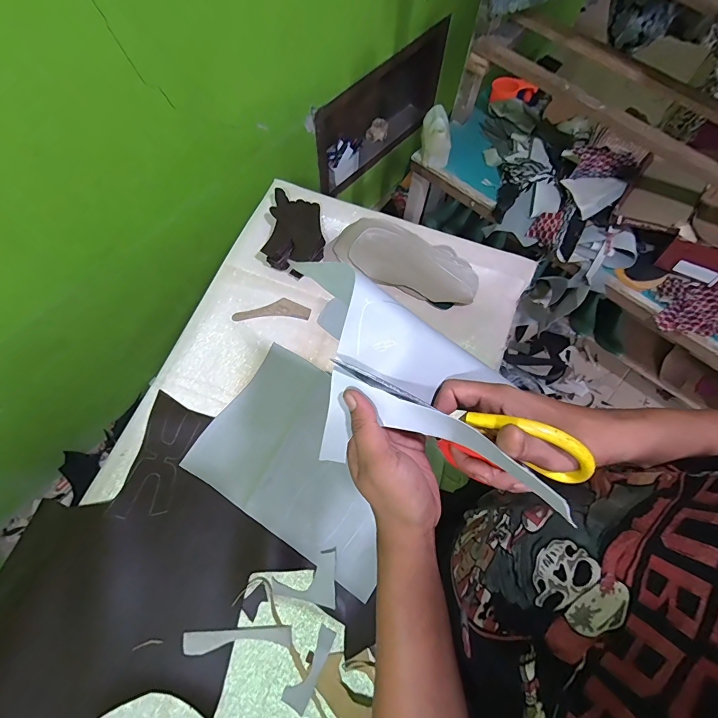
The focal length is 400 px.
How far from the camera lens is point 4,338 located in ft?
2.87

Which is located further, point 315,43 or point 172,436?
point 315,43

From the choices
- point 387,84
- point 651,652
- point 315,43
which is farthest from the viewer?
point 387,84

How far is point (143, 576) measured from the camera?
0.63 metres

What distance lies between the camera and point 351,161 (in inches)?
55.05

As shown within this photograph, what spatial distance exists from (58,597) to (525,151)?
130.9 centimetres

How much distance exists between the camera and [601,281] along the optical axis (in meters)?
0.97

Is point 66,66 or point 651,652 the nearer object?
point 651,652

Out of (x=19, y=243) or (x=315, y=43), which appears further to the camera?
(x=315, y=43)

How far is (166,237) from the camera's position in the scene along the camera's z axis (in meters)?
1.03

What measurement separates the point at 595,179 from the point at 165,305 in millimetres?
1196

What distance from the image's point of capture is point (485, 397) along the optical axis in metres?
0.34

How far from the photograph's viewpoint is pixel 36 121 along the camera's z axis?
28.17 inches

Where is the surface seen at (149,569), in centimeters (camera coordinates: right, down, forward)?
(-33.0, 33.3, 63.1)

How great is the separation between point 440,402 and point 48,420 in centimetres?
123.7

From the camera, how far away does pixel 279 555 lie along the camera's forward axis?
2.081ft

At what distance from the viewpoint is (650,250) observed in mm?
988

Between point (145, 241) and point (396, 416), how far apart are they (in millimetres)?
927

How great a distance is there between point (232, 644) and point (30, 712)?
0.891 feet

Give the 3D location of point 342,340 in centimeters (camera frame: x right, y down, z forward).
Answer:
(-1.4, -1.5, 32.8)

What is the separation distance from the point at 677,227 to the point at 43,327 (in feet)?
4.72

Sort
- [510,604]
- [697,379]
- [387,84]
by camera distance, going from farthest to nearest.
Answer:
[387,84] → [697,379] → [510,604]

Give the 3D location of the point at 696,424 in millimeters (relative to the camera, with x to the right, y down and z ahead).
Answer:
(267, 52, 316)
